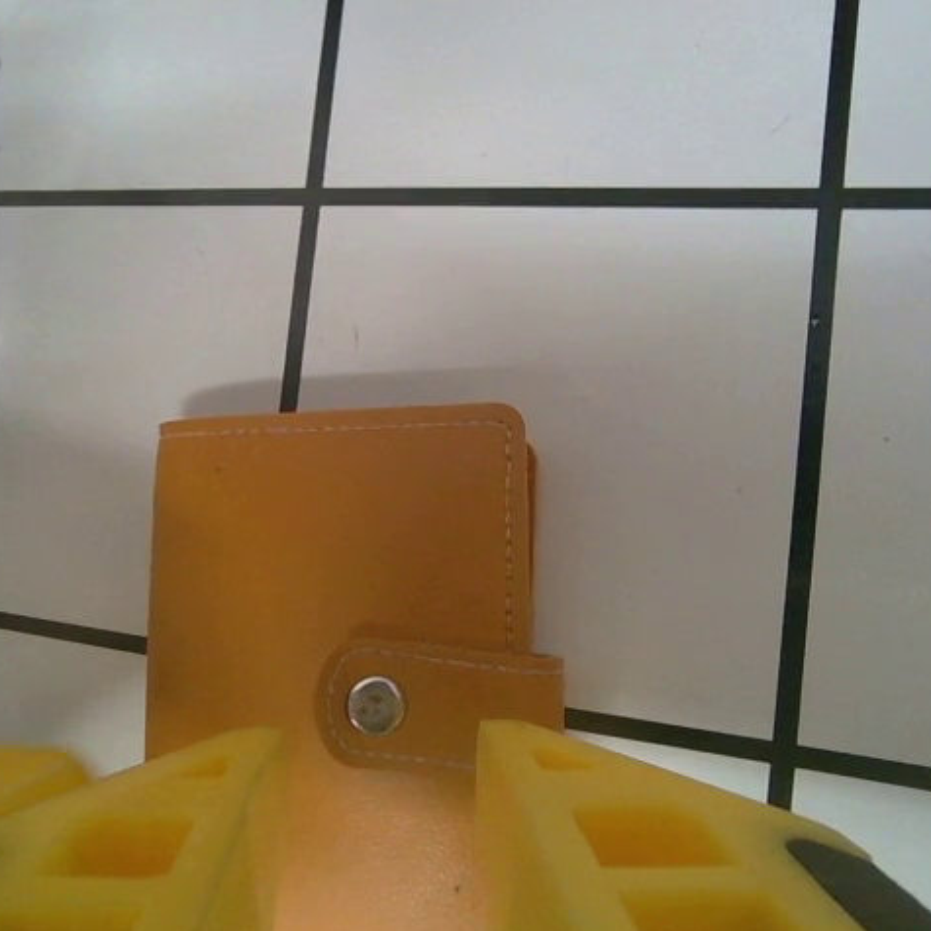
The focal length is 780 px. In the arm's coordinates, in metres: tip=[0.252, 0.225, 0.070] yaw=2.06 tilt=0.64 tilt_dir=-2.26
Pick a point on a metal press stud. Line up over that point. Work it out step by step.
Metal press stud: at (375, 700)
Spot straight below the gripper: (439, 711)
Offset right in the image ≈ -0.011 m
Offset up in the image ≈ 0.001 m
Image right, in the arm's axes = (cos(yaw), sin(yaw)) = (cos(2.06), sin(2.06)) = (-0.470, 0.883)
Image up, in the arm's axes = (-sin(yaw), cos(yaw)) = (-0.883, -0.470)
Move = offset right * image right + offset up * image up = -0.011 * (-0.470, 0.883) + 0.001 * (-0.883, -0.470) = (0.004, -0.010) m
New position = tip + move = (0.252, 0.225) + (0.004, -0.010) = (0.256, 0.215) m
Length of the move = sqrt(0.004^2 + (-0.010)^2) = 0.011 m
Lined up before moving (within 0.02 m)? 0.011 < 0.02, so yes
